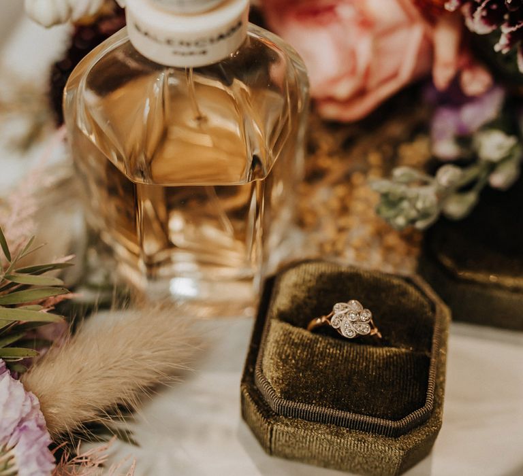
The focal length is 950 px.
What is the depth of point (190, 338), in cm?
28.3
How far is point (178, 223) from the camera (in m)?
0.309
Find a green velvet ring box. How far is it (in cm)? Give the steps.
Location: (347, 373)
Endpoints: (286, 269), (404, 469)
Apparent size = sqrt((404 - 286)^2 + (469 - 269)^2) = 232 px
Actual size ≈ 6.4 cm
Depth = focal length * actual size / apparent size = 950 * 6.4 / 232 = 26.2 cm
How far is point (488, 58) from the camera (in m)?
0.298
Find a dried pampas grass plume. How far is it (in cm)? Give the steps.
Location: (109, 366)
Endpoints: (40, 404), (188, 321)
Apparent size = sqrt((188 - 40)^2 + (404 - 321)^2) = 170 px
Actual size ≈ 4.8 cm
Depth = focal length * actual size / apparent size = 950 * 4.8 / 170 = 26.8 cm
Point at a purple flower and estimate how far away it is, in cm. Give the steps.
Location: (462, 120)
Endpoints: (432, 145), (501, 88)
Apparent size = sqrt((501 - 432)^2 + (145 - 88)^2) = 89 px
Actual size ≈ 3.0 cm
Depth = focal length * actual size / apparent size = 950 * 3.0 / 89 = 32.0 cm
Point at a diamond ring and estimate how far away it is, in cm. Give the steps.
Location: (348, 320)
Endpoints: (312, 319), (373, 322)
Apparent size = sqrt((373 - 312)^2 + (322 - 319)^2) = 61 px
Actual size ≈ 1.7 cm
Depth = focal length * actual size / apparent size = 950 * 1.7 / 61 = 26.5 cm
